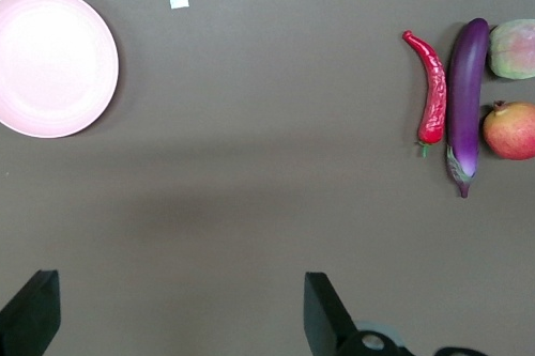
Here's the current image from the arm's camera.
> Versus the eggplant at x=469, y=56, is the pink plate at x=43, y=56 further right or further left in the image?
Left
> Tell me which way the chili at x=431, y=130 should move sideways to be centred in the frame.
Left
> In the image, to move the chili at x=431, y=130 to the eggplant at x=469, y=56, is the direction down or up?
Up
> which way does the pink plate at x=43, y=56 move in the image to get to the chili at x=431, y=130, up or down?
Down
